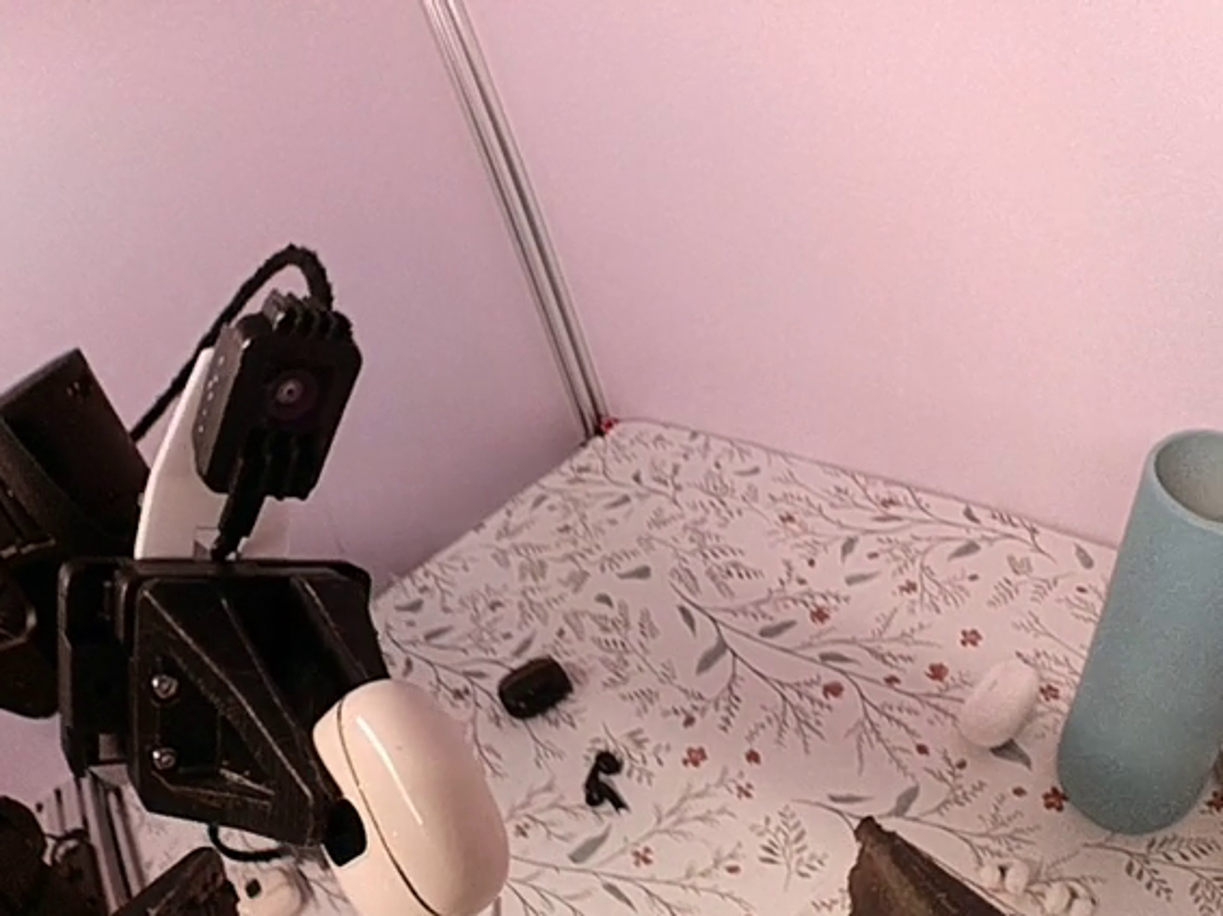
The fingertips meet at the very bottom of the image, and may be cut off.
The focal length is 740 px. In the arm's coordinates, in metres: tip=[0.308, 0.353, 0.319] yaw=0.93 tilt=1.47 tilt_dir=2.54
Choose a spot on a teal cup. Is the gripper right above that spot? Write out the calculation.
Teal cup: at (1144, 724)
Where the gripper would land: below the picture
Error right in the picture ≈ 0.224 m
Error up in the picture ≈ 0.111 m
Picture right, in the arm's axes = (cos(yaw), sin(yaw)) = (cos(0.93), sin(0.93)) = (0.598, 0.802)
Picture up, in the arm's axes = (-sin(yaw), cos(yaw)) = (-0.802, 0.598)
Move = error right * picture right + error up * picture up = 0.224 * (0.598, 0.802) + 0.111 * (-0.802, 0.598) = (0.045, 0.246) m
Goal = tip + move = (0.308, 0.353) + (0.045, 0.246) = (0.353, 0.599) m
Length of the move = sqrt(0.045^2 + 0.246^2) = 0.250 m
Lined up (within 0.02 m)? 0.250 >= 0.02, so no
